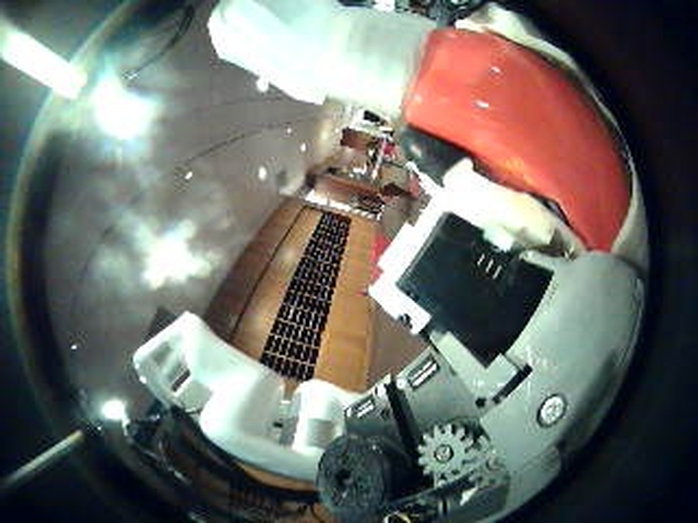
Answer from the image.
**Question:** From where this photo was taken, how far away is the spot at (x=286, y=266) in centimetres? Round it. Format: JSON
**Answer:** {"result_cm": 333}

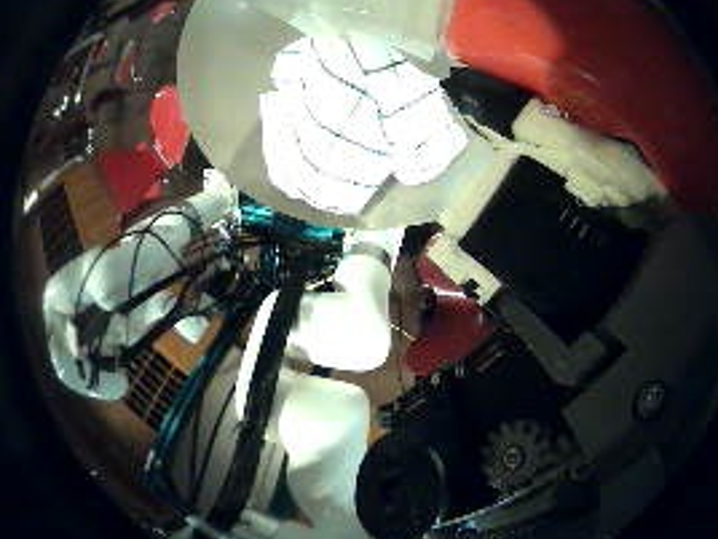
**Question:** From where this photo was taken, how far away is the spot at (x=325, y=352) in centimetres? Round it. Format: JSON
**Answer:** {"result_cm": 22}

